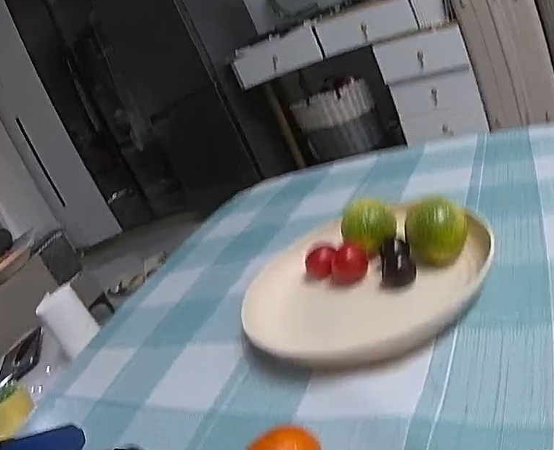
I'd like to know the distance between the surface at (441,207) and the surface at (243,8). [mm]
2424 mm.

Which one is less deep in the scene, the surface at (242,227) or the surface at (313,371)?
The surface at (313,371).

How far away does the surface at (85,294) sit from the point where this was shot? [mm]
1836 mm.

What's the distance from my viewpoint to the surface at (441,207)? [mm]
343 mm.

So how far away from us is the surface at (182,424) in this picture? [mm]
314 mm.

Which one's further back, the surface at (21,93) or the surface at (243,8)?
The surface at (21,93).

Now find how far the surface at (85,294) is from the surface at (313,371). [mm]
1772 mm.

